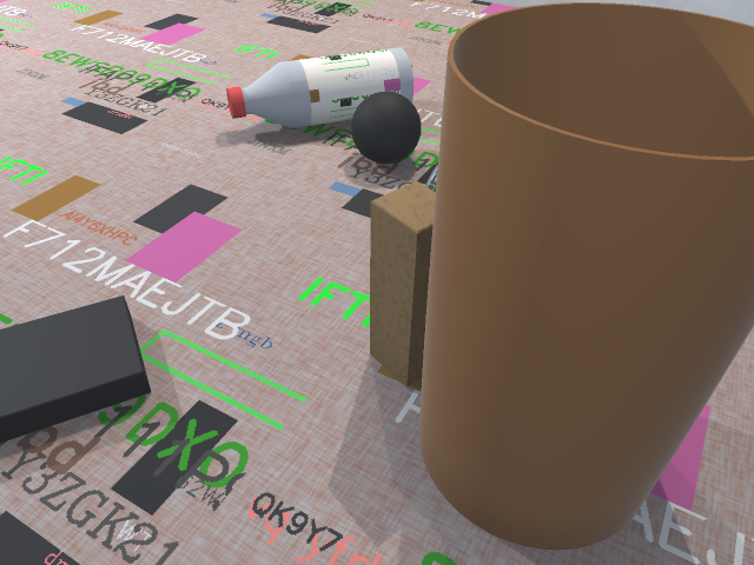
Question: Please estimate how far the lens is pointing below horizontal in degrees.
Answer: ~41 deg

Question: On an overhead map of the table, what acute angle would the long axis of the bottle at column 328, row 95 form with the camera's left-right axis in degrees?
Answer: ~20 deg

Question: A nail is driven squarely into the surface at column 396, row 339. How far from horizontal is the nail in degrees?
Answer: ~0 deg

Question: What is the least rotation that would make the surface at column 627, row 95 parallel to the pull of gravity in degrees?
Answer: ~0 deg

